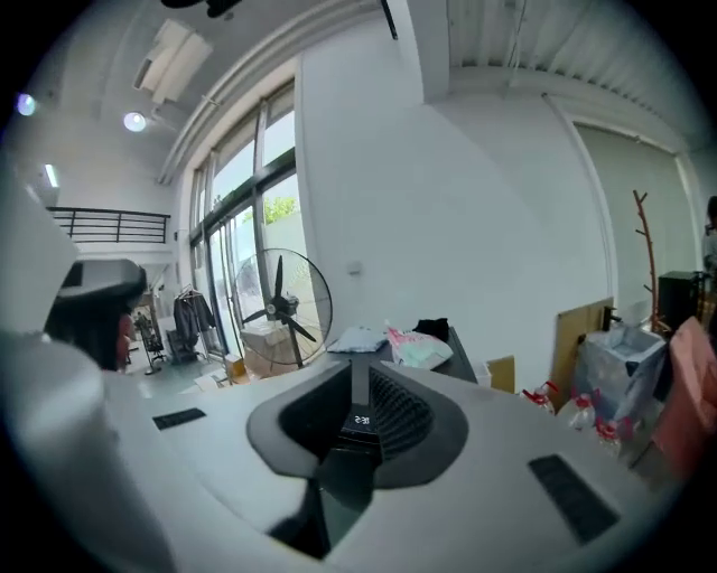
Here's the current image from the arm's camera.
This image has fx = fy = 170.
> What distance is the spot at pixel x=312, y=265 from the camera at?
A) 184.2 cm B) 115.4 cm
B
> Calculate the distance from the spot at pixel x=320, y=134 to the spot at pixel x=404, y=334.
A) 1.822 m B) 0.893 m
A
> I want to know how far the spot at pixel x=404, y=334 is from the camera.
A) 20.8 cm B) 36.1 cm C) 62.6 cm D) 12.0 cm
C
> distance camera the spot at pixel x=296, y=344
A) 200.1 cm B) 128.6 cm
B
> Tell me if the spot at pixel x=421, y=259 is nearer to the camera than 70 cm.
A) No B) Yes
A
